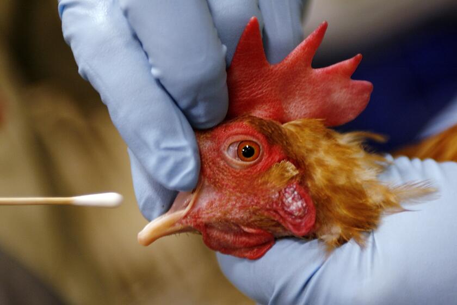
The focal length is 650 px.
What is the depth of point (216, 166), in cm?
23.2
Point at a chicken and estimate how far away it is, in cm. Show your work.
Position in the image: (284, 157)
Opposite edges: (210, 246), (360, 55)
Size in the image = √((360 − 210)² + (246 − 55)²) = 243 px
Actual size ≈ 8.7 cm
Distance from the camera = focal length × actual size ÷ size in the image = 650 × 8.7 ÷ 243 = 23.3 cm
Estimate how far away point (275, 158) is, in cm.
22.9
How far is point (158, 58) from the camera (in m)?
0.226
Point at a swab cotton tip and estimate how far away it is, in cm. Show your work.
Position in the image: (99, 200)
Opposite edges: (72, 200), (123, 199)
Size in the image = √((123 − 72)² + (200 − 199)²) = 51 px
Actual size ≈ 1.7 cm
Distance from the camera = focal length × actual size ÷ size in the image = 650 × 1.7 ÷ 51 = 21.7 cm
